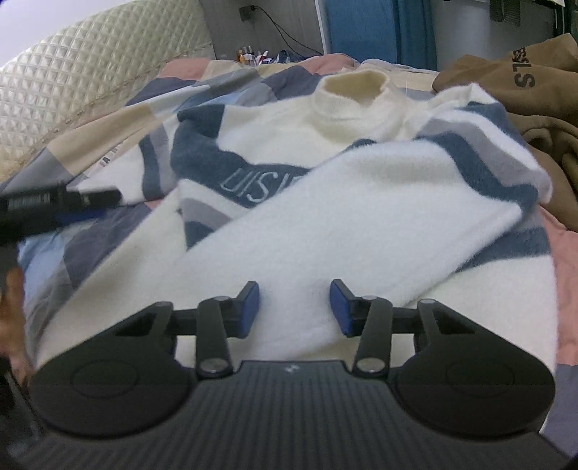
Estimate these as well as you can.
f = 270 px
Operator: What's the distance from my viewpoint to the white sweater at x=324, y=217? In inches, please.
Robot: Roughly 8.0in from the viewpoint.
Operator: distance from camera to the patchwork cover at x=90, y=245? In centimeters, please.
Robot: Depth: 31.5cm.
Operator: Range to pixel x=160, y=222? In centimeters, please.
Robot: Maybe 29.4cm.
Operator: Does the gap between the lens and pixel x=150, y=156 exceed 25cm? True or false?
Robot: True.
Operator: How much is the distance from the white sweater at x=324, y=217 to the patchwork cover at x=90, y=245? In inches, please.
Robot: My estimate is 13.6in.
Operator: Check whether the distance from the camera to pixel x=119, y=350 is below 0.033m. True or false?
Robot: False.
